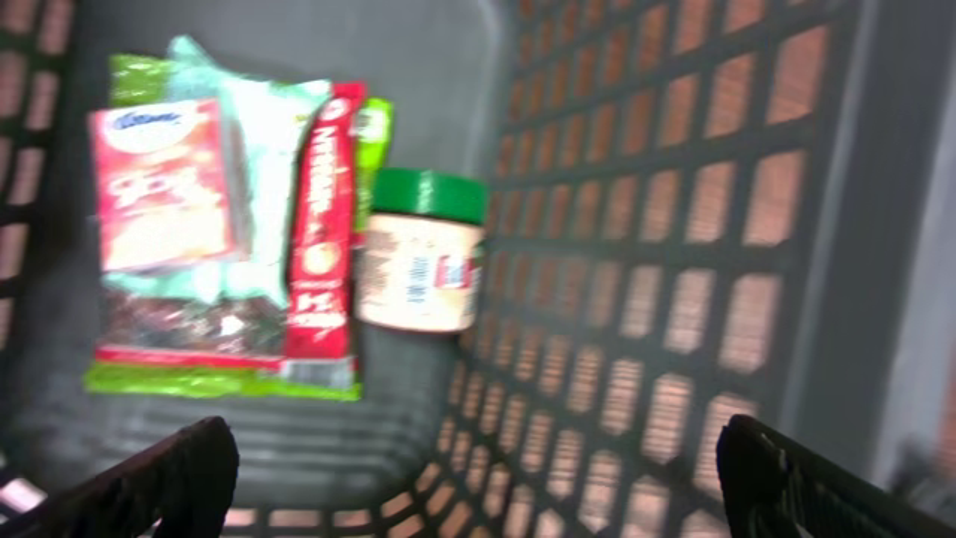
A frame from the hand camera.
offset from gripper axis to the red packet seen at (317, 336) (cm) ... 8.4 to the left; 7.0 down
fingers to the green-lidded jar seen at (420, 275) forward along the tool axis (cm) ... 15.0
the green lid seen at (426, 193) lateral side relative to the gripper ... left
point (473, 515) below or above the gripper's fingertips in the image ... below
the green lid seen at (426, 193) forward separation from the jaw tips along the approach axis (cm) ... 16.9
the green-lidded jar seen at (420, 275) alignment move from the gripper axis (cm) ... 2.9 to the left; 3.9 down
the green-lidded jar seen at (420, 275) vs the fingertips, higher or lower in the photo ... higher
